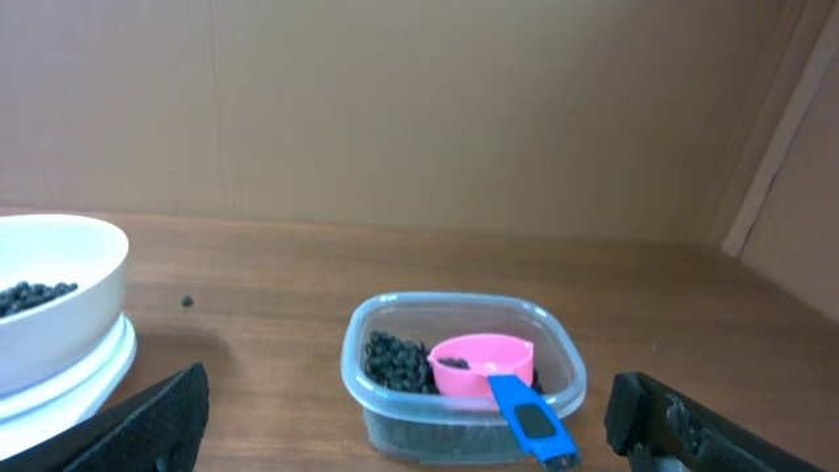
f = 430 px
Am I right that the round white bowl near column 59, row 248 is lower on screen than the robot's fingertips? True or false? false
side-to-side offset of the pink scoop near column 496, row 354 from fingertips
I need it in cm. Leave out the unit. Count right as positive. +6
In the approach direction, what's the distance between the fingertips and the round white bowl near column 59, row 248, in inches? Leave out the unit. 9
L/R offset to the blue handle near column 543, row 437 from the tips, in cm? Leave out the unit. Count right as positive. +6
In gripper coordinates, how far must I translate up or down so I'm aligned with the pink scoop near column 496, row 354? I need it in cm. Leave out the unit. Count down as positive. +15
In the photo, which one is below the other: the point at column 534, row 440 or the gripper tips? the point at column 534, row 440
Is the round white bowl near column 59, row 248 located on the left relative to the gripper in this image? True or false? true
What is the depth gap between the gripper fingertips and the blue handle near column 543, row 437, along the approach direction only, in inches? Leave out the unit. 3
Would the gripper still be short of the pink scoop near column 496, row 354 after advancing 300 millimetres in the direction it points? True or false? false
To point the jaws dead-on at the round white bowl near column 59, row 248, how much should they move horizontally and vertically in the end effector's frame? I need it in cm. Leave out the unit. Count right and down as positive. [-30, +8]
